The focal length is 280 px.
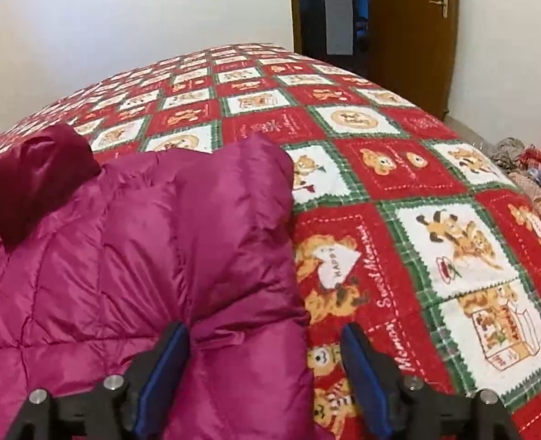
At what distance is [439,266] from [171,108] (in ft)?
1.263

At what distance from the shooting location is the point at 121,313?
0.107 meters

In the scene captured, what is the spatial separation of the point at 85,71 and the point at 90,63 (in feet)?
0.213

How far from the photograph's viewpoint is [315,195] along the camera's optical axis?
187mm

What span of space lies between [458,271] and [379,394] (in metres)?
0.100

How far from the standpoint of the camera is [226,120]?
30.4 cm

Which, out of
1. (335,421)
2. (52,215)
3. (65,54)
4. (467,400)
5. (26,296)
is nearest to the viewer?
(467,400)

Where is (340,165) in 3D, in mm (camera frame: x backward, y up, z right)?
(-215, 44, 55)

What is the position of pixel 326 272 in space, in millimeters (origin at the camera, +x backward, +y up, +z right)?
(-139, -26, 28)

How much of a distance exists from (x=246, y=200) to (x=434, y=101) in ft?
7.042

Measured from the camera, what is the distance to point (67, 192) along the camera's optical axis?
0.609ft

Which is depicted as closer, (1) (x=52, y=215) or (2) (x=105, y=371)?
(2) (x=105, y=371)

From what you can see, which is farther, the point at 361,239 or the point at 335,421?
the point at 361,239

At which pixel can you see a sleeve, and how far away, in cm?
(243, 264), 10.7 cm

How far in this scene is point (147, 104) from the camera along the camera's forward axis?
0.417 meters

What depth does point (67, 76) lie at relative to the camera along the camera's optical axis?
1392mm

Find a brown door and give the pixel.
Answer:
[412, 21]

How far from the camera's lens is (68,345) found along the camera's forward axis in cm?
9.7

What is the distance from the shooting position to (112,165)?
0.704ft
